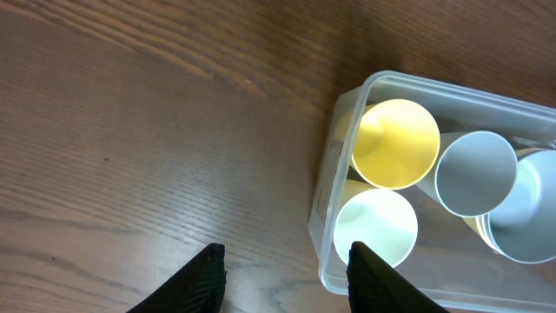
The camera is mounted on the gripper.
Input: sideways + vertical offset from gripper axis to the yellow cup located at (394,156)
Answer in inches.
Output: Right: 4.5 inches, then down: 2.0 inches.
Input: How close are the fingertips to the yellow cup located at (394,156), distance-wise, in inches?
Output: Approximately 8.6 inches.
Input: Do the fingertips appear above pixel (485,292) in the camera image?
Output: Yes.
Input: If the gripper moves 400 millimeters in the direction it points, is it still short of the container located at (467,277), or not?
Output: No.
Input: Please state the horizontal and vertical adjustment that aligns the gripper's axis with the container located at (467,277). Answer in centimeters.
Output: Right: 24.6 centimeters, then down: 23.1 centimeters.
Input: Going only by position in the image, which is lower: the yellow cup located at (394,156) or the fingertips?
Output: The fingertips.
